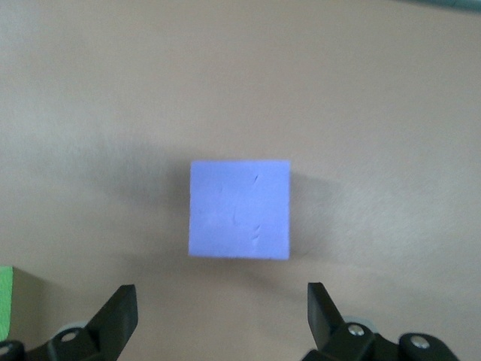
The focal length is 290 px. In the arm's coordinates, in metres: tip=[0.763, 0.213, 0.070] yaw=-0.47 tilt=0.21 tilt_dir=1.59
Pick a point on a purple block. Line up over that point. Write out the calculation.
Purple block: pixel (239, 198)
Spot straight below the gripper: (237, 260)
Error right in the picture ≈ 0.008 m
Error up in the picture ≈ 0.050 m
Picture right, in the arm's axes = (cos(yaw), sin(yaw)) = (cos(-0.47), sin(-0.47)) = (0.892, -0.453)
Picture up, in the arm's axes = (-sin(yaw), cos(yaw)) = (0.453, 0.892)
Move = error right × picture right + error up × picture up = 0.008 × (0.892, -0.453) + 0.050 × (0.453, 0.892) = (0.030, 0.041) m
New position = tip + move = (0.763, 0.213) + (0.030, 0.041) = (0.793, 0.254) m
Length of the move = √(0.030² + 0.041²) = 0.051 m
Lined up before moving (within 0.02 m)? 0.051 ≥ 0.02, so no
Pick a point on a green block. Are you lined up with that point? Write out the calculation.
Green block: pixel (5, 271)
Spot straight below the gripper: (237, 260)
Error right in the picture ≈ -0.203 m
Error up in the picture ≈ -0.010 m
Picture right, in the arm's axes = (cos(yaw), sin(yaw)) = (cos(-0.47), sin(-0.47)) = (0.892, -0.453)
Picture up, in the arm's axes = (-sin(yaw), cos(yaw)) = (0.453, 0.892)
Move = error right × picture right + error up × picture up = -0.203 × (0.892, -0.453) + (-0.010) × (0.453, 0.892) = (-0.186, 0.083) m
New position = tip + move = (0.763, 0.213) + (-0.186, 0.083) = (0.577, 0.296) m
Length of the move = √((-0.186)² + 0.083²) = 0.204 m
Lined up (within 0.02 m)? 0.204 ≥ 0.02, so no
